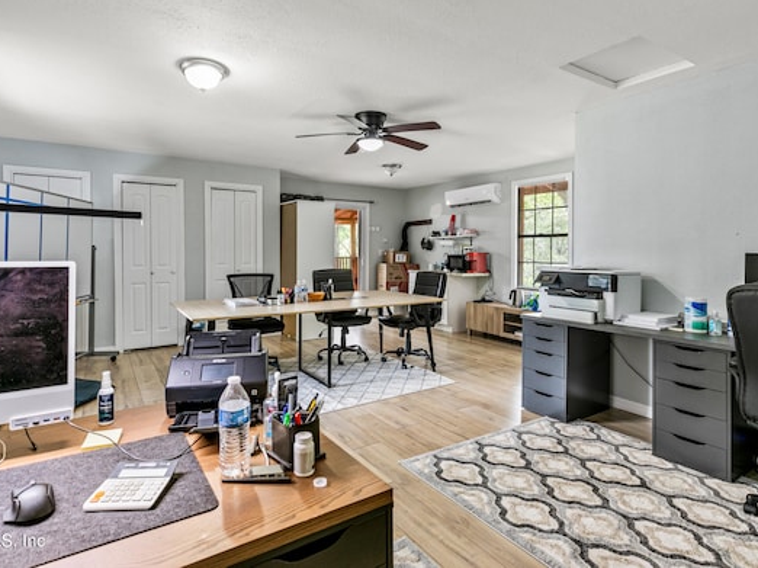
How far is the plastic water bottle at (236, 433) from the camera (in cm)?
102.1
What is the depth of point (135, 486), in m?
0.95
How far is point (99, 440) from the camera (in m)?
1.20
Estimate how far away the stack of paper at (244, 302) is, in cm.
392.7
